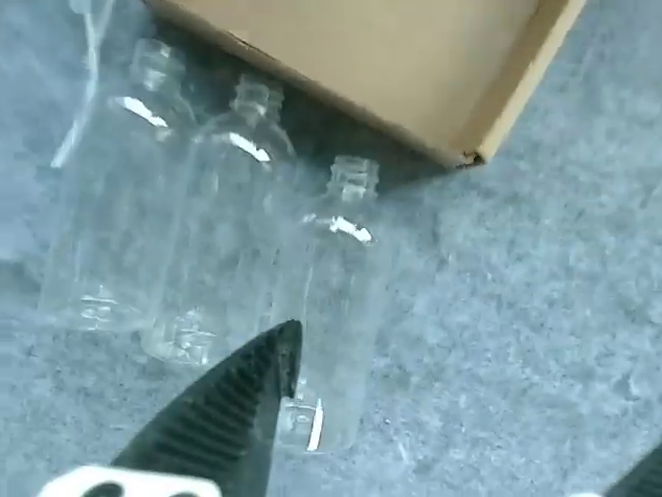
(1) Say the depth of the surface at (247, 152). Use m.
Solution: 0.20
(2) How far off is the surface at (112, 24) from whoever took this picture in m?
Solution: 0.21
(3) distance camera the surface at (576, 164)
Use m.
Solution: 0.20
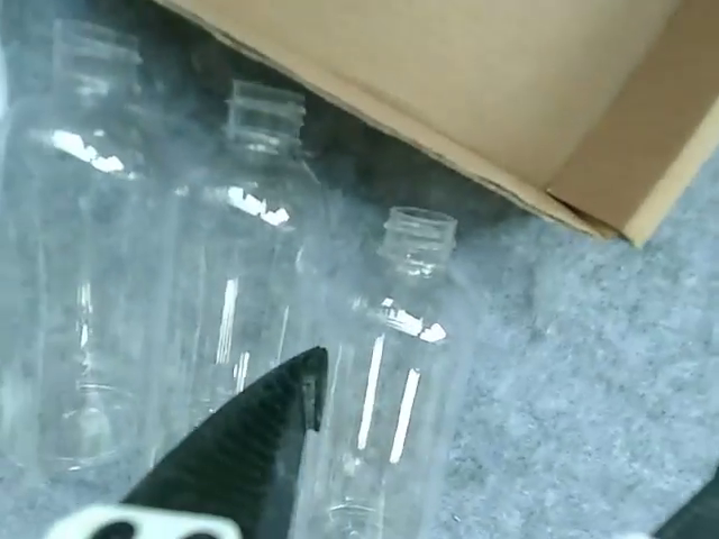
(4) Say the depth of the surface at (110, 451). Use m.
Solution: 0.18
(5) How far off is the surface at (566, 437) from whoever took this picture in m?
Solution: 0.17
(6) distance camera the surface at (539, 85)
Use m.
Solution: 0.14
